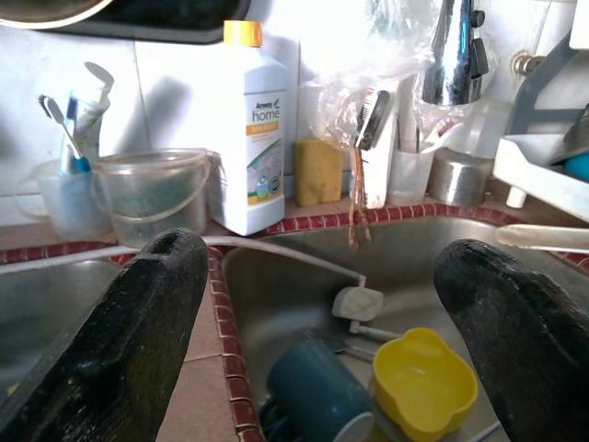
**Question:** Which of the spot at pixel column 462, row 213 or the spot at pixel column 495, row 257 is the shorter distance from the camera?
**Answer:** the spot at pixel column 495, row 257

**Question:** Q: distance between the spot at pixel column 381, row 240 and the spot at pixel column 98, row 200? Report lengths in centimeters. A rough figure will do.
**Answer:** 37 cm

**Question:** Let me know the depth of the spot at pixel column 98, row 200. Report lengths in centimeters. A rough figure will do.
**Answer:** 39 cm

